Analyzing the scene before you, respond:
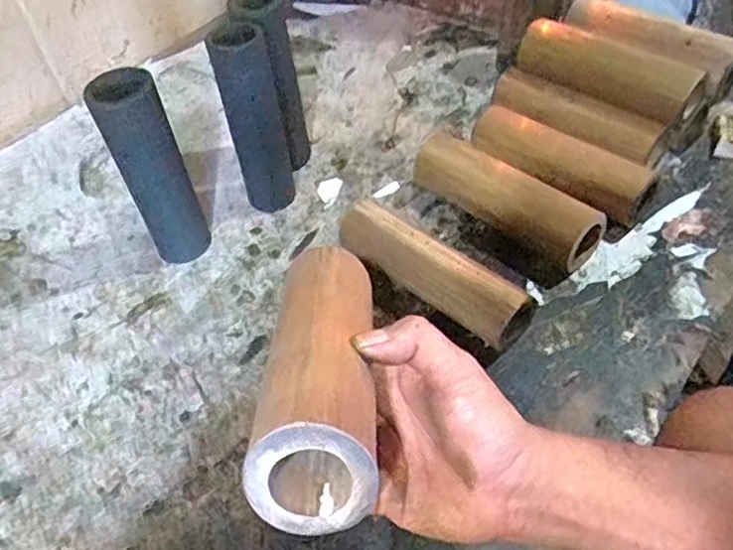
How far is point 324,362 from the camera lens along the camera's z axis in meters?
0.285

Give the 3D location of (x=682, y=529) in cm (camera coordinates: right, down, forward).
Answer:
(15.3, 12.4, 31.2)

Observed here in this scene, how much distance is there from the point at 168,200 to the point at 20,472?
0.240 metres

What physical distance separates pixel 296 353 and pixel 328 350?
0.015 m

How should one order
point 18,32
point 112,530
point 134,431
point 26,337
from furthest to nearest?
point 18,32 > point 26,337 > point 134,431 > point 112,530

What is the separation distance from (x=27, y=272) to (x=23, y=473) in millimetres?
217

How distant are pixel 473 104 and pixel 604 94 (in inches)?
5.80

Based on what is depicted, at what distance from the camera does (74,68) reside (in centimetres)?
77.2

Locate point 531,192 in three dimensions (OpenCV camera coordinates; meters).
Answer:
(0.142, -0.071, 0.552)

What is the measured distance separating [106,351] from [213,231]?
155 mm

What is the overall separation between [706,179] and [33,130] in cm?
74.4

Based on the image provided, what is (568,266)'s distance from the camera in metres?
0.548

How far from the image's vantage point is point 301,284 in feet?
1.182

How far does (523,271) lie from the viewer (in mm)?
572

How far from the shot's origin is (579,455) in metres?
0.322

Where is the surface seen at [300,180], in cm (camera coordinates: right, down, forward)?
(-6.9, -9.8, 66.8)

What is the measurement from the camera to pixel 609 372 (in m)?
0.493

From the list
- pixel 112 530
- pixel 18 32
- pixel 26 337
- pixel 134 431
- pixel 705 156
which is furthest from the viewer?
pixel 18 32

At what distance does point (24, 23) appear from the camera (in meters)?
0.709

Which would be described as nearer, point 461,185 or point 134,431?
point 134,431

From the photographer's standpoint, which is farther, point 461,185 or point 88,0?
point 88,0

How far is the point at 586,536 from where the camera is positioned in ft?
1.053
